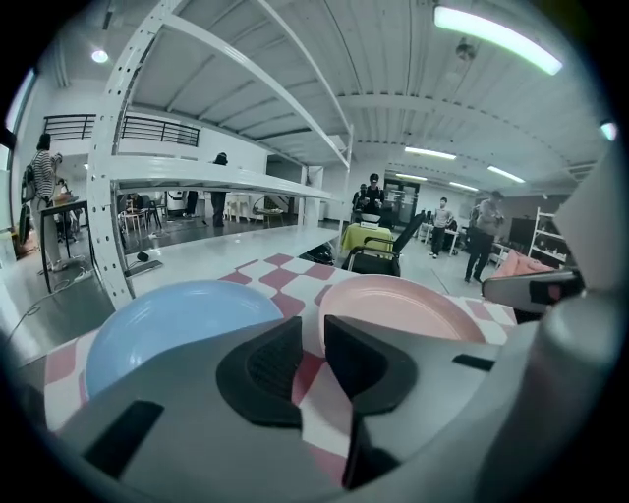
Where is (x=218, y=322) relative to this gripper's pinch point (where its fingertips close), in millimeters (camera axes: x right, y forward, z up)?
(-140, 67, -55)

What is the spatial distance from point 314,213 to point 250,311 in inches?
77.45

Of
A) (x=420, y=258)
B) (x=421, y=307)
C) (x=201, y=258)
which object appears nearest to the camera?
(x=421, y=307)

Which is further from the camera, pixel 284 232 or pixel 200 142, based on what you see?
pixel 200 142

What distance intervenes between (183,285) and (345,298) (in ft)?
0.911

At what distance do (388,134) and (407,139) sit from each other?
0.537 m

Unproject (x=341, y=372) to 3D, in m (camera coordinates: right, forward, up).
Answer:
(0.018, 0.073, -0.077)

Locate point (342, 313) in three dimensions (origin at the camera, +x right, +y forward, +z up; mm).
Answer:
(48, 217, -105)

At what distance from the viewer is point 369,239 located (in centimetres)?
155.9

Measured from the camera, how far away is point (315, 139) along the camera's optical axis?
942 millimetres

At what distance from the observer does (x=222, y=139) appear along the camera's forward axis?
11.564ft

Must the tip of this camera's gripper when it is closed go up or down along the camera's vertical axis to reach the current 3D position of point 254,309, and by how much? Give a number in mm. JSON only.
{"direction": "down", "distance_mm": 39}

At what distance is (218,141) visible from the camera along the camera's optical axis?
3600 mm

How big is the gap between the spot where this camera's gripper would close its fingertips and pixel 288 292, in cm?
18.9

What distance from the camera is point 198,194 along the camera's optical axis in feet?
12.382

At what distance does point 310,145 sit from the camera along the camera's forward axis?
1102 mm

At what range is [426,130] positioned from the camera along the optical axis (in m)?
2.169

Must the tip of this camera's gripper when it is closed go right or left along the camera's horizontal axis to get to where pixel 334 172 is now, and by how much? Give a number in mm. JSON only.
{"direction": "right", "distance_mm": 786}

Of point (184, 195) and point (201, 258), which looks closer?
point (201, 258)

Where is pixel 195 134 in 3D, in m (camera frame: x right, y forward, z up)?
(-4.233, 3.726, 4.092)

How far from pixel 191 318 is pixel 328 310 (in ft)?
0.669

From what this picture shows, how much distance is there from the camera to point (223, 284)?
0.224 meters

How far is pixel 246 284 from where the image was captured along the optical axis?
0.294 metres

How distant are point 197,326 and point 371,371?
0.730 ft

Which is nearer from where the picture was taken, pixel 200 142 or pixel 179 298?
pixel 179 298

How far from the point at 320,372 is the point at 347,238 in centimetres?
203.4

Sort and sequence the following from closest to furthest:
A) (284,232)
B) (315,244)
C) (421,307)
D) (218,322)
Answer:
(218,322) → (421,307) → (315,244) → (284,232)
